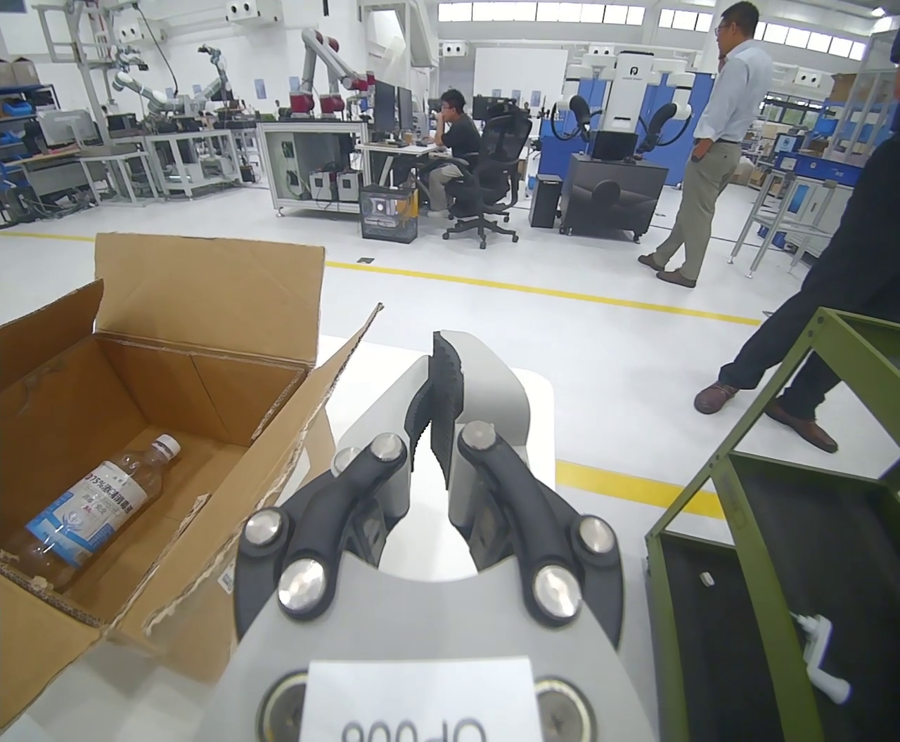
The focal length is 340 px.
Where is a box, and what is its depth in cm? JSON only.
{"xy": [201, 346], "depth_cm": 36.7}
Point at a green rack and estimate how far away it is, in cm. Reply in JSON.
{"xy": [739, 645], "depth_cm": 63.1}
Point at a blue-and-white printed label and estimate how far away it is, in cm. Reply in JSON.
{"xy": [82, 518], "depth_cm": 30.8}
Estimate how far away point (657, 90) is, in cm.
271.8
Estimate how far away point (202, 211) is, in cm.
355.5
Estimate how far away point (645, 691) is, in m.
0.67
